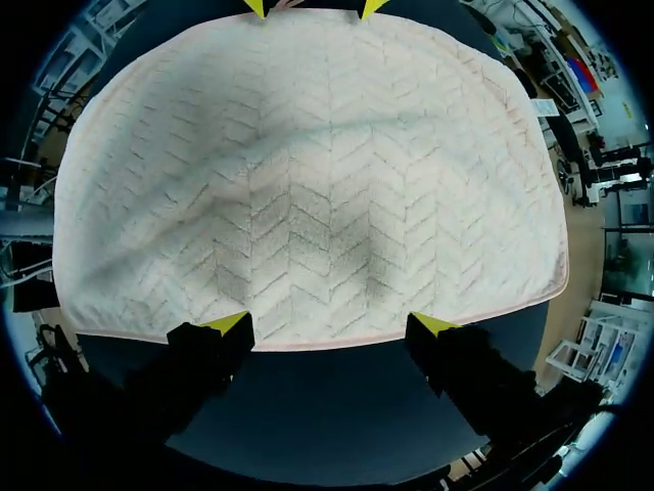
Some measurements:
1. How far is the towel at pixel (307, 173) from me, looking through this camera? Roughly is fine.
0.13 m from the camera.
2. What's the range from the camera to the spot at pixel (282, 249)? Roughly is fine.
Around 0.13 m.
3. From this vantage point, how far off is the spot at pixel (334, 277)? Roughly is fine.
Approximately 0.13 m.
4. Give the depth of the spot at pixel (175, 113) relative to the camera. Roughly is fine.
I'd estimate 0.12 m.
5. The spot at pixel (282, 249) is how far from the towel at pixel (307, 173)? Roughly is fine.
Roughly 0.05 m in a straight line.
